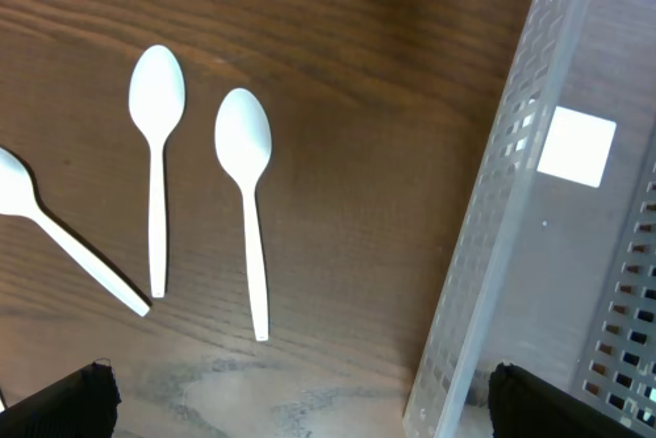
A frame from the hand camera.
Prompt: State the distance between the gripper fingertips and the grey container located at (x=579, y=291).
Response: approximately 10.6 inches

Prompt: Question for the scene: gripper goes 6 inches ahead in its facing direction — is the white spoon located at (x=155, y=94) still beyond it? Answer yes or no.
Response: yes

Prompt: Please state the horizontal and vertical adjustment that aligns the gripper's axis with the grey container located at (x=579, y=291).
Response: right 7.5 inches / down 3.4 inches

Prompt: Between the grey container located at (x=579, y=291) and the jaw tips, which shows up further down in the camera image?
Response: the jaw tips

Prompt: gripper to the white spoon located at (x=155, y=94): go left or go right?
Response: left

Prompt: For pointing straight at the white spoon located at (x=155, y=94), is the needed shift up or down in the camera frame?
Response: up

